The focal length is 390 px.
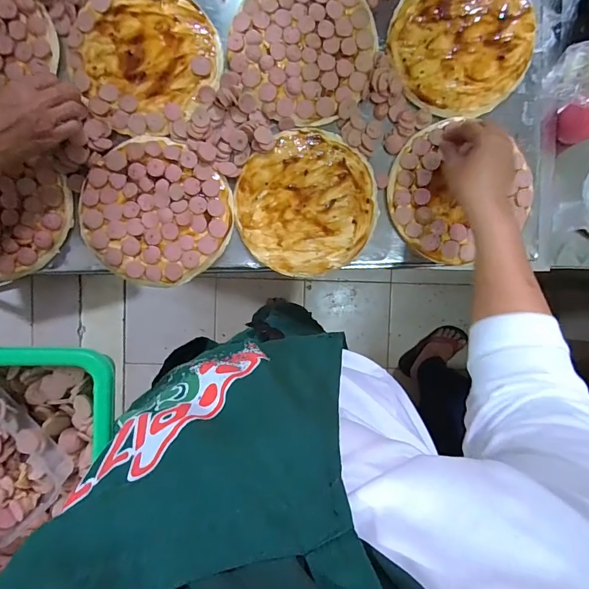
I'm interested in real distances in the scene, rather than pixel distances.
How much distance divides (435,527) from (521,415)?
7.04 inches

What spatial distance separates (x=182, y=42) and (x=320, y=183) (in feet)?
0.883

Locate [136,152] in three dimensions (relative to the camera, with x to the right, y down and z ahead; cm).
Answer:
(-21.7, -19.5, 53.8)

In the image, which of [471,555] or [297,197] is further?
[297,197]

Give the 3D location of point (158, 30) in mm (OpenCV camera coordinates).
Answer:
(-186, -360, 535)

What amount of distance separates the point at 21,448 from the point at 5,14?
54.4 centimetres

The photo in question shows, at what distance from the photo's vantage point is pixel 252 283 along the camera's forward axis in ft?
4.515

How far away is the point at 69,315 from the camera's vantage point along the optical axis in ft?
4.471

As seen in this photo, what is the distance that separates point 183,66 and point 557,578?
0.625 meters

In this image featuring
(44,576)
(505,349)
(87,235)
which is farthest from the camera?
(87,235)

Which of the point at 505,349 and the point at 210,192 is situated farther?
the point at 210,192

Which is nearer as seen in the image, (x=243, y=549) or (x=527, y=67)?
(x=243, y=549)

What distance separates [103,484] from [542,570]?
23.8 cm

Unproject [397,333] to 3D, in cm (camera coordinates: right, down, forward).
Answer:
(37.6, 14.2, 143.3)

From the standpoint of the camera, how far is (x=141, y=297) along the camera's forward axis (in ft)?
4.495

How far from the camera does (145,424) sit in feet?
0.928

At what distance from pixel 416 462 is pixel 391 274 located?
4.088ft

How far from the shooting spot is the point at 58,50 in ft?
1.765

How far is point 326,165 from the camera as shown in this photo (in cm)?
55.0

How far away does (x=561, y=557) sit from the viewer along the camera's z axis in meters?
0.149

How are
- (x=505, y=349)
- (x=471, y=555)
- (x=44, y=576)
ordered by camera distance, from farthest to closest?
1. (x=505, y=349)
2. (x=44, y=576)
3. (x=471, y=555)

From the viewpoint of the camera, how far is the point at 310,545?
0.171 metres

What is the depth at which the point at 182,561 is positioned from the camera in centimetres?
17.7
